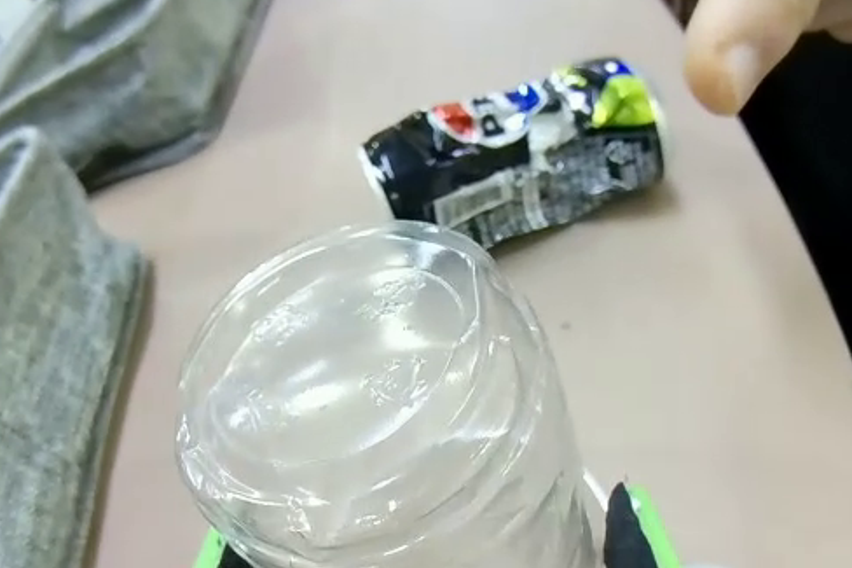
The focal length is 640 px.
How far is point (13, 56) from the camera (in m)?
0.439
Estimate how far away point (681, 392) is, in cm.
18.2
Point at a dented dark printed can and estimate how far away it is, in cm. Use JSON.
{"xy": [522, 147], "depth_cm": 21.4}
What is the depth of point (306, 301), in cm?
11.0
